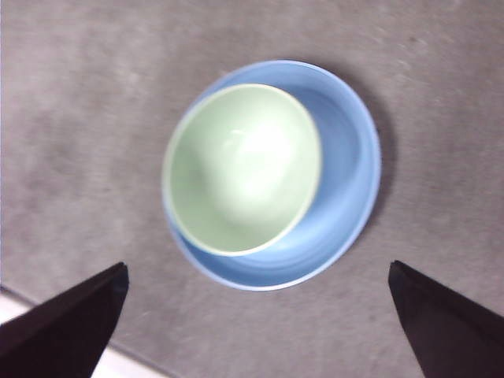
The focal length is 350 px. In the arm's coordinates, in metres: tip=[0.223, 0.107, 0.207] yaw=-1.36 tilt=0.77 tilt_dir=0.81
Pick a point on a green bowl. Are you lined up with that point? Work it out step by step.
Green bowl: pixel (242, 165)
Where the gripper would land if lowered vertically: (368, 275)
Gap right in the picture ≈ -0.107 m
Gap up in the picture ≈ 0.101 m
Picture right, in the arm's axes = (cos(yaw), sin(yaw)) = (cos(-1.36), sin(-1.36)) = (0.209, -0.978)
Picture up, in the arm's axes = (-sin(yaw), cos(yaw)) = (0.978, 0.209)
Move = gap right × picture right + gap up × picture up = -0.107 × (0.209, -0.978) + 0.101 × (0.978, 0.209) = (0.076, 0.126) m
Goal = tip + move = (0.223, 0.107) + (0.076, 0.126) = (0.299, 0.233) m
Distance to move = √(0.076² + 0.126²) = 0.147 m
Lined up (within 0.02 m)? 0.147 ≥ 0.02, so no
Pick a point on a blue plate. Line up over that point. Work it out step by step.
Blue plate: pixel (335, 220)
Where the gripper would land if lowered vertically: (368, 275)
Gap right in the picture ≈ -0.022 m
Gap up in the picture ≈ 0.045 m
Picture right, in the arm's axes = (cos(yaw), sin(yaw)) = (cos(-1.36), sin(-1.36)) = (0.209, -0.978)
Picture up, in the arm's axes = (-sin(yaw), cos(yaw)) = (0.978, 0.209)
Move = gap right × picture right + gap up × picture up = -0.022 × (0.209, -0.978) + 0.045 × (0.978, 0.209) = (0.039, 0.031) m
Goal = tip + move = (0.223, 0.107) + (0.039, 0.031) = (0.262, 0.138) m
Distance to move = √(0.039² + 0.031²) = 0.050 m
Lined up before the move (within 0.02 m)? 0.050 ≥ 0.02, so no
